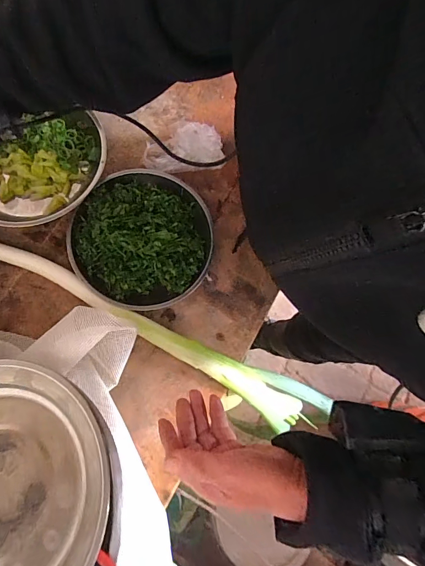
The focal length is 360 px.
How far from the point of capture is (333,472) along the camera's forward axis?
0.333 m

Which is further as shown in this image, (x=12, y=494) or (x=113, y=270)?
(x=113, y=270)

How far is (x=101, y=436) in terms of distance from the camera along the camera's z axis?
0.386 meters

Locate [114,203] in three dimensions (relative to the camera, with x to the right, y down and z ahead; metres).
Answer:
(-0.139, -0.114, 0.480)

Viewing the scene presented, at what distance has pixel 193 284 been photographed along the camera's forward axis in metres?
0.489

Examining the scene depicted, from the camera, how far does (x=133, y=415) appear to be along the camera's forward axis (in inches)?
18.37

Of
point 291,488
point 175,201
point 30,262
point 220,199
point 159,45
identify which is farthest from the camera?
point 220,199

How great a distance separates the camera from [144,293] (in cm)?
49.0

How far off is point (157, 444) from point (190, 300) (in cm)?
18.3

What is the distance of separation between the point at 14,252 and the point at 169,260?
0.212 metres

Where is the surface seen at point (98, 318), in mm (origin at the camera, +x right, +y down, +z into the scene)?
(-136, 39, 414)

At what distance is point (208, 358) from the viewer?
46.5 cm

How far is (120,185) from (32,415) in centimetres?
31.3

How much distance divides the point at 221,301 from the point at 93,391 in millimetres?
206

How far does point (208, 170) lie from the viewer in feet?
1.761

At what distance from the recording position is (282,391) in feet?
1.792

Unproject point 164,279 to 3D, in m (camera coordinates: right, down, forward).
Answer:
(-0.070, -0.008, 0.490)

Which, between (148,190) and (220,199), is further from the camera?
(220,199)

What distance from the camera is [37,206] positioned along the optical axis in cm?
48.7

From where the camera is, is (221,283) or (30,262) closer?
(30,262)

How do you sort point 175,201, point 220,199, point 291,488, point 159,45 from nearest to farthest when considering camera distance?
point 159,45 < point 291,488 < point 175,201 < point 220,199

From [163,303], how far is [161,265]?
0.050 metres

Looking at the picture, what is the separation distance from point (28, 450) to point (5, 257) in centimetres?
23.8
